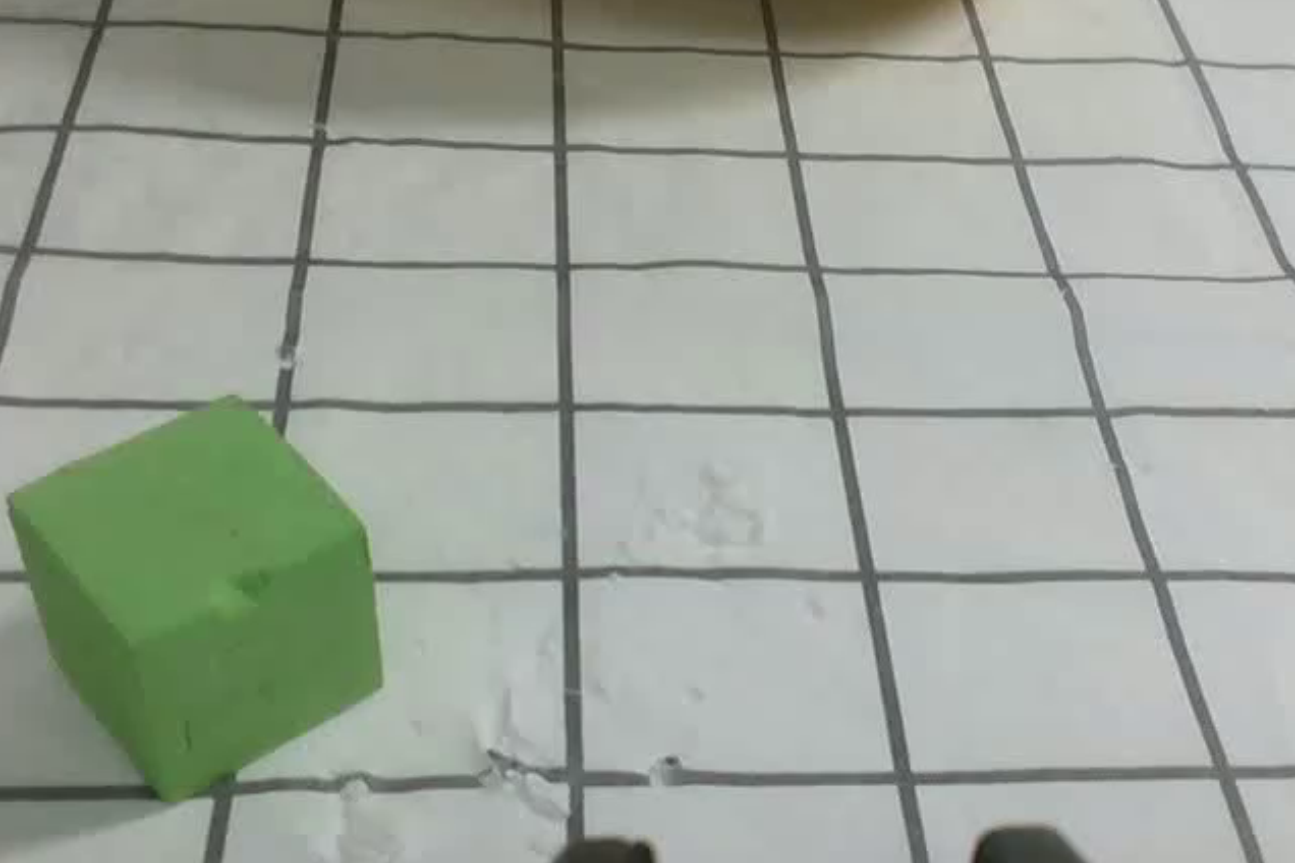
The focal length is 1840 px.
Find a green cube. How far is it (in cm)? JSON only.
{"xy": [196, 558], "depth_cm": 23.6}
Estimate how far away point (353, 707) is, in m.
0.264
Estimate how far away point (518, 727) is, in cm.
26.4
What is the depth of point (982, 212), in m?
0.364
